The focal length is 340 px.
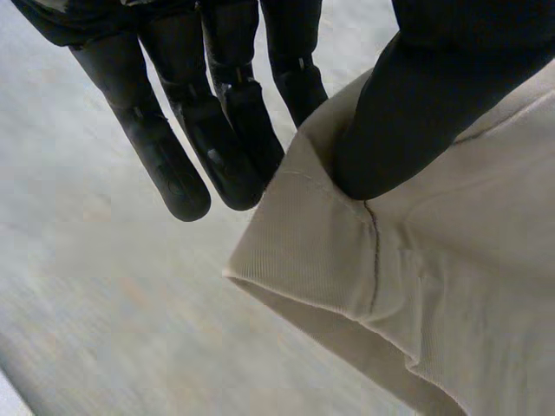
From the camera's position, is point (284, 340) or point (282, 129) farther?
point (282, 129)

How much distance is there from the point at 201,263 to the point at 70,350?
251mm

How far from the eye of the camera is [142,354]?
0.53 m

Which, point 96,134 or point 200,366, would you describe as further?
point 96,134

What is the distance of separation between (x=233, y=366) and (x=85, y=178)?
0.43m

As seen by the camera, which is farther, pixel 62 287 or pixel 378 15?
pixel 378 15

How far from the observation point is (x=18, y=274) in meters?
0.59

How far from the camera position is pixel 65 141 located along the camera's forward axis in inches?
26.12

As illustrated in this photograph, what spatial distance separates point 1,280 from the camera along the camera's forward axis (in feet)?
1.94

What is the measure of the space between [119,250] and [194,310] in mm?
174

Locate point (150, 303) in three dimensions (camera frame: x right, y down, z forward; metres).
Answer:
(-0.208, 0.151, 0.552)

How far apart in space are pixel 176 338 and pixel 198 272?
106 mm

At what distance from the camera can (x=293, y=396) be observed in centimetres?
48.6

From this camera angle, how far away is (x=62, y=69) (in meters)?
0.72

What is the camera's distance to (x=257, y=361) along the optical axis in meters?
0.51

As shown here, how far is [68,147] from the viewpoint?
2.161 feet

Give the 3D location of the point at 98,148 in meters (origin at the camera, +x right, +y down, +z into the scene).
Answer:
(-0.347, -0.120, 0.652)
